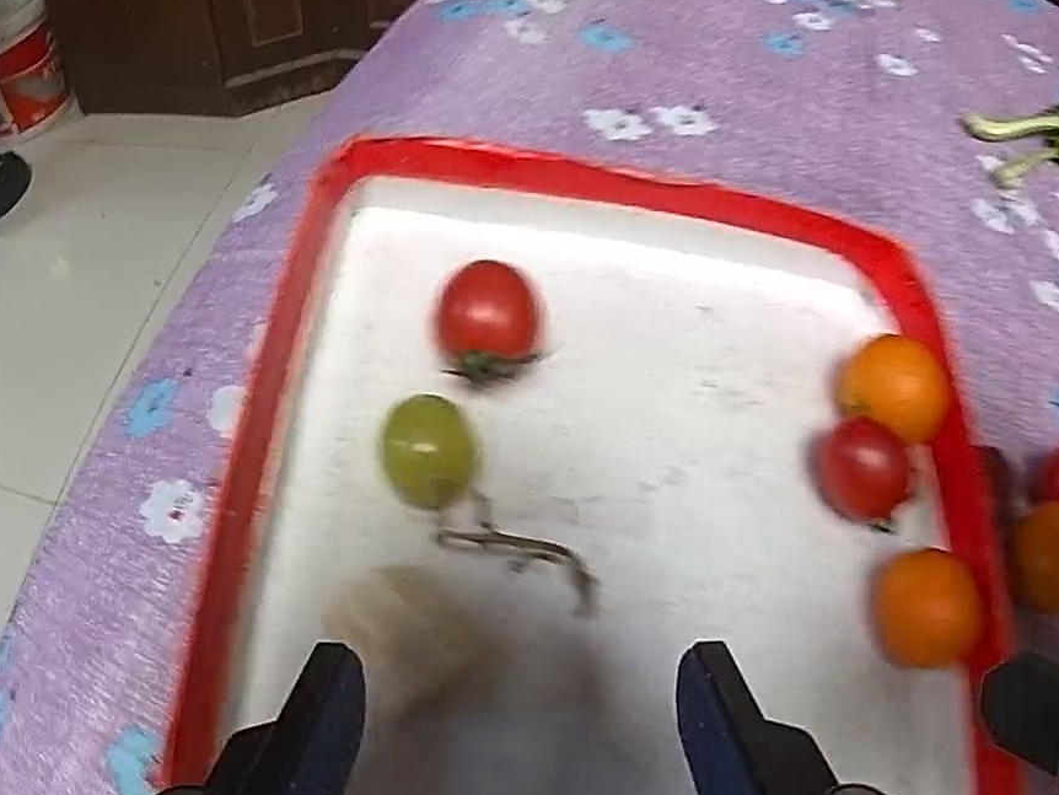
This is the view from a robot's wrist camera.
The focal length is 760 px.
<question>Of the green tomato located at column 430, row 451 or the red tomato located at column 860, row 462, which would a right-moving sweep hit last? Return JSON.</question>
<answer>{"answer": "the red tomato"}</answer>
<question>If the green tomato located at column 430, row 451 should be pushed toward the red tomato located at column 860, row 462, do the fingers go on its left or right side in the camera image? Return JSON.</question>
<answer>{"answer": "left"}</answer>
